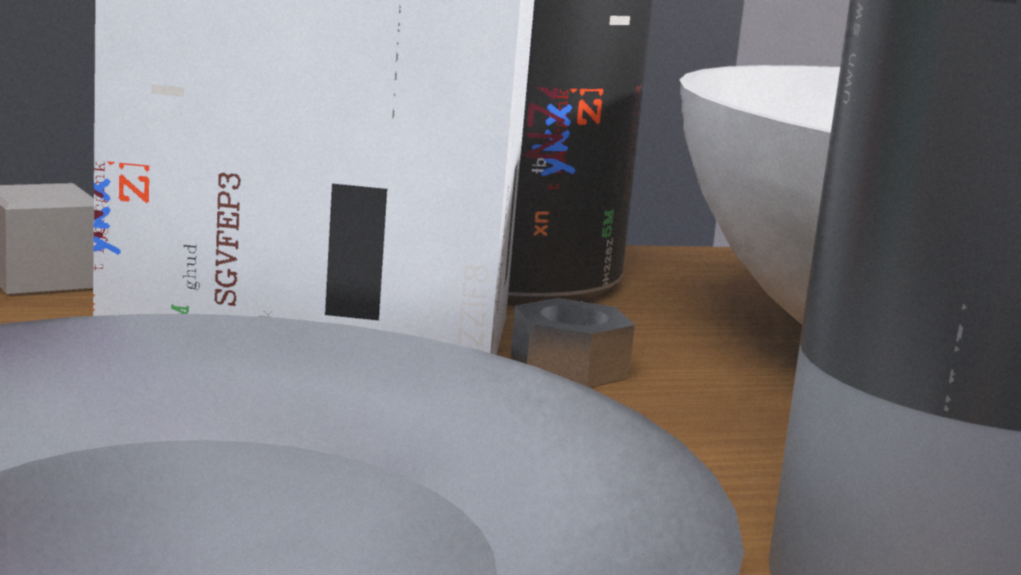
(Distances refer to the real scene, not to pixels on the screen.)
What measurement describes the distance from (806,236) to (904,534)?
0.106m

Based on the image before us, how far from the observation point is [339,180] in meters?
0.303

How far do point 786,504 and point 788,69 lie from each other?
21.7cm

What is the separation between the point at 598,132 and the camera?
0.379m

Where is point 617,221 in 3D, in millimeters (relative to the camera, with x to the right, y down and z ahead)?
(31, -19, 396)

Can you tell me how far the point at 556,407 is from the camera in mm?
265

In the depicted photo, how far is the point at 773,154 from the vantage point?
30.3 centimetres

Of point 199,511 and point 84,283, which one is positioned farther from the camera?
point 84,283

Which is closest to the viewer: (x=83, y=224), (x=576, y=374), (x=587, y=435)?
(x=587, y=435)

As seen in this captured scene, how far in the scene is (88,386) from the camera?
268 millimetres

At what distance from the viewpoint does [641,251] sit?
0.465 m

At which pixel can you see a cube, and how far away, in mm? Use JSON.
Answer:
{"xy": [45, 239], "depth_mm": 355}

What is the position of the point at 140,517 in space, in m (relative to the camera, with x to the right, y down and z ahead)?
(-0.061, 0.038, 0.231)

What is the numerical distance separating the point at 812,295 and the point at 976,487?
0.132 ft

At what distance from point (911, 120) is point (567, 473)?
86mm

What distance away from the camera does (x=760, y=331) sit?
1.263 ft

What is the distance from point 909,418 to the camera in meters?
0.207
